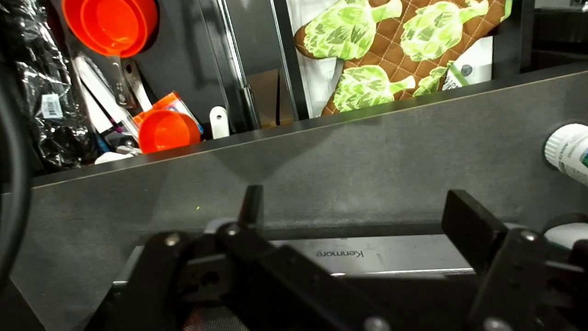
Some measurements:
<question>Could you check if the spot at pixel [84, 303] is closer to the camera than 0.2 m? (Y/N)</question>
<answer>N</answer>
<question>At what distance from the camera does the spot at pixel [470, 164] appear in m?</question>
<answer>about 0.381 m</answer>
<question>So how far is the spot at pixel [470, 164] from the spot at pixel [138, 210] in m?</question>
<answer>about 0.382 m</answer>
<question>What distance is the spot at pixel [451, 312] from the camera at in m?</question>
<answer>about 0.083 m</answer>
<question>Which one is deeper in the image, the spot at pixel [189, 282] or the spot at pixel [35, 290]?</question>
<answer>the spot at pixel [35, 290]</answer>
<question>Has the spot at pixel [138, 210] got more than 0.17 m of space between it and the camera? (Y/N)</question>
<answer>Y</answer>
